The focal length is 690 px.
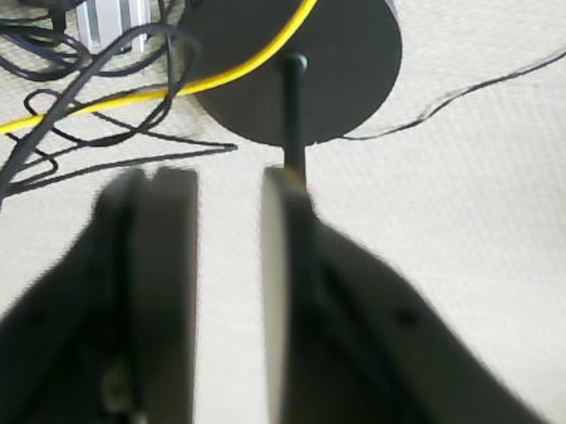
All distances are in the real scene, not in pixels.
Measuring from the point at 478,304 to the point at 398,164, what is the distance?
33.4cm

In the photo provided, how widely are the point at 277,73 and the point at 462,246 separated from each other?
399mm

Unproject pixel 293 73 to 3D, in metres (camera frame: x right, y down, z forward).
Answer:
(0.009, -0.145, 0.738)

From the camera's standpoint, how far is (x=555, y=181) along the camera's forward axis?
891mm

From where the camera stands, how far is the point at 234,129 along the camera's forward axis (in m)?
0.800

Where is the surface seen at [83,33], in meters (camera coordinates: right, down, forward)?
(-0.203, -0.180, 0.693)

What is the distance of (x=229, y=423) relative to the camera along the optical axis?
1384 millimetres

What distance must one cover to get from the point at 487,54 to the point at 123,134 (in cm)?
41.2

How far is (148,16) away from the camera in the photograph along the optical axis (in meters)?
0.706

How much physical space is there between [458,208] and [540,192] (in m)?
0.101

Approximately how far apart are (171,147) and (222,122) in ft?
0.276

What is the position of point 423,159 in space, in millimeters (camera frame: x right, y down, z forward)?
(170, -62, 868)

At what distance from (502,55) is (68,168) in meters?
0.524

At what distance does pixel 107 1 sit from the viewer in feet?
2.191

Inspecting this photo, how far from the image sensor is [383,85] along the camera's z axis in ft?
2.502

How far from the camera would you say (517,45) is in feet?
2.451

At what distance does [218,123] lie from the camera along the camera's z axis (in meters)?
0.797

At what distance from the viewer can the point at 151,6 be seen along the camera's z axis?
27.79 inches
